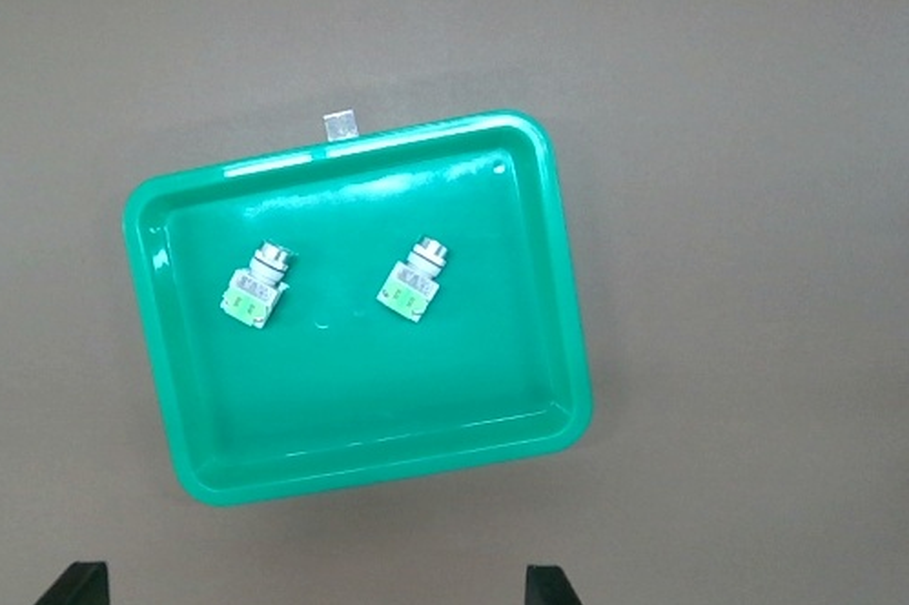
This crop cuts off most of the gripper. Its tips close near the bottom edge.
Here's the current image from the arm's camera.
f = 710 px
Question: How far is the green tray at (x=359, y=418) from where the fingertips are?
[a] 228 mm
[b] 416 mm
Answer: b

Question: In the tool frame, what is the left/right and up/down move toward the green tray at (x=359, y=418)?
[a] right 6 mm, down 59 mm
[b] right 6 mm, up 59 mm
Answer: a

